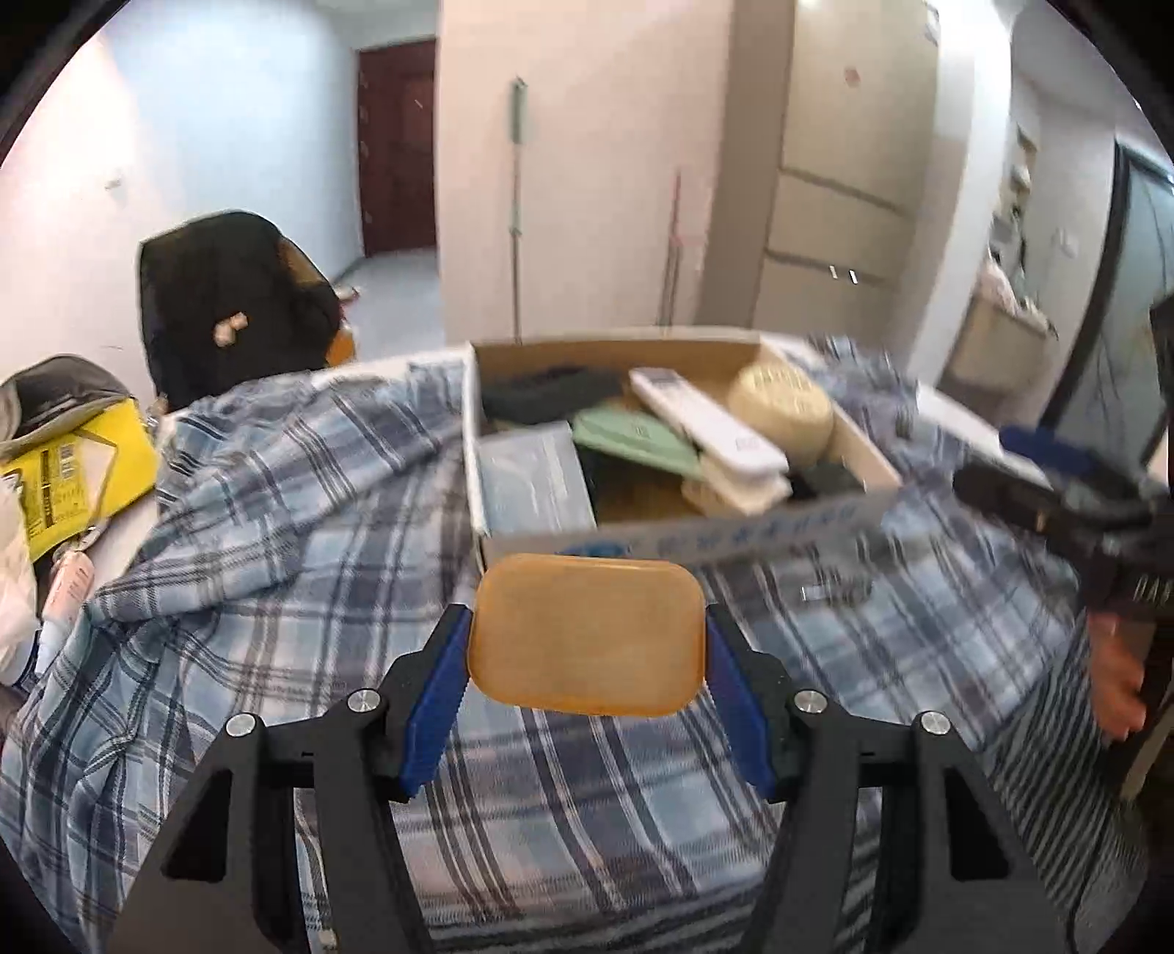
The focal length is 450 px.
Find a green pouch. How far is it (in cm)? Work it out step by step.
Pixel: (634, 440)
Edge pixels: (573, 418), (698, 455)
Apparent span = sqrt((698 - 573)^2 + (455 - 418)^2) = 130 px
Actual span: about 7.3 cm
Depth = focal length * actual span / apparent span = 450 * 7.3 / 130 = 25.3 cm
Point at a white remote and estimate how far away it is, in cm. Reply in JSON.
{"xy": [709, 428], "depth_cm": 25.1}
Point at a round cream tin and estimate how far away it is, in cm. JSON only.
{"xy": [781, 412], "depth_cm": 25.0}
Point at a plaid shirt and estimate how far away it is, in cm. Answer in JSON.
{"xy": [293, 528], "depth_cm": 21.2}
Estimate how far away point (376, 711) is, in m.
0.068
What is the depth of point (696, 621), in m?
0.107
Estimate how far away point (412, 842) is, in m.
0.112
